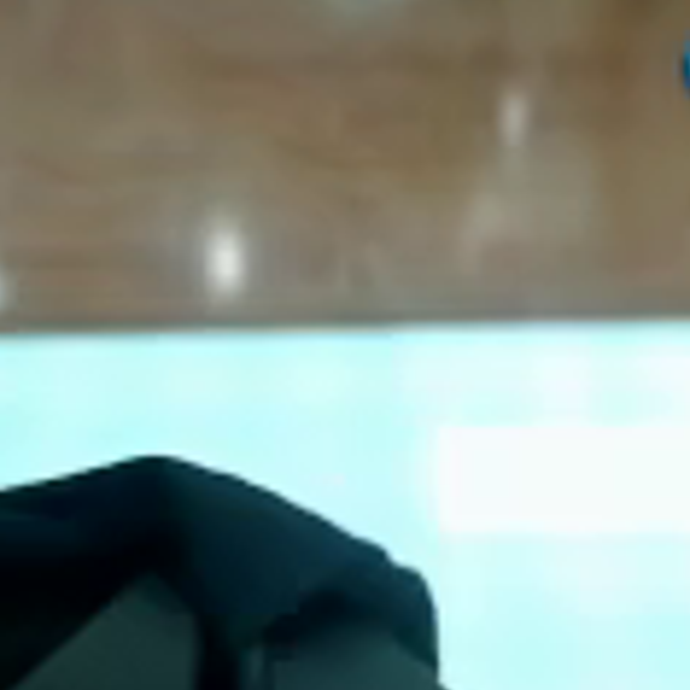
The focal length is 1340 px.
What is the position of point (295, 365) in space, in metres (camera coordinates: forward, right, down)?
(0.856, -0.032, 0.013)

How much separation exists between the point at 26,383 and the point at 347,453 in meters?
0.209

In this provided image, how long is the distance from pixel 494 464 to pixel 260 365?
16.0 cm

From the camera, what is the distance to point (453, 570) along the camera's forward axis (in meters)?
0.760

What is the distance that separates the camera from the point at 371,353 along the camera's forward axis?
866 millimetres

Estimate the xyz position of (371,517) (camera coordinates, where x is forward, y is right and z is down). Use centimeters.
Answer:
(78.1, 1.5, 10.0)

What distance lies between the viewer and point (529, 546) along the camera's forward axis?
773 mm

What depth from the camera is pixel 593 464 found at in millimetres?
813

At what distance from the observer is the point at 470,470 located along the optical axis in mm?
807

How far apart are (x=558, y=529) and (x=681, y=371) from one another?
0.150 metres

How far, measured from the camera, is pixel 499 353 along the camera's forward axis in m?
0.870

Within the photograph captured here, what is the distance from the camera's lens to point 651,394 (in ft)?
2.791

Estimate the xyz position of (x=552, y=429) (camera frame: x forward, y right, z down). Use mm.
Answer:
(830, 125, 51)

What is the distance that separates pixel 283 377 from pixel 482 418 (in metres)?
0.126

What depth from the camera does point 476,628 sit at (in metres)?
0.737

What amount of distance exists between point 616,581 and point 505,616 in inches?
2.65

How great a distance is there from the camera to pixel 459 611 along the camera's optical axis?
0.743 metres
